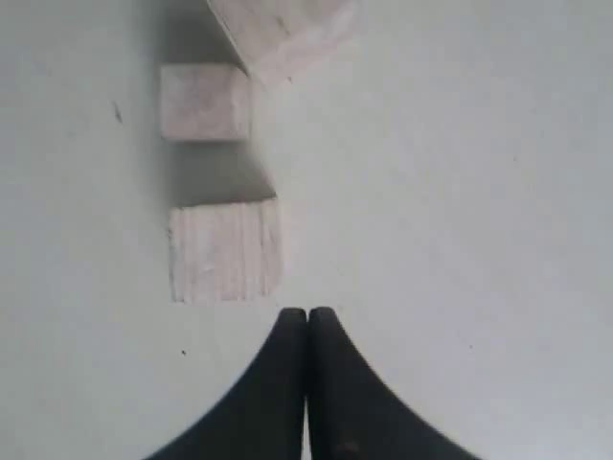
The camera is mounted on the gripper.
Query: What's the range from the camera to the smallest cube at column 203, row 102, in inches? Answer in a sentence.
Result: The range from the camera to the smallest cube at column 203, row 102 is 9.5 in.
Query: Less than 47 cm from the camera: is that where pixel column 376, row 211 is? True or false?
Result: true
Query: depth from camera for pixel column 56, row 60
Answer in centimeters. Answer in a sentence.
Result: The distance between the lens and pixel column 56, row 60 is 29.0 cm.
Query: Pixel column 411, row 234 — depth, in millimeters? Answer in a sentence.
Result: Relative to the camera, pixel column 411, row 234 sits at a depth of 275 mm.
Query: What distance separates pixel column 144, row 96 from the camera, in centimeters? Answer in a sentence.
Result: From the viewpoint of this photo, pixel column 144, row 96 is 28.6 cm away.
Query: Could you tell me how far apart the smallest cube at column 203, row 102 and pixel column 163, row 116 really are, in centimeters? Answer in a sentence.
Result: A string stretched from the smallest cube at column 203, row 102 to pixel column 163, row 116 would measure 2.2 cm.
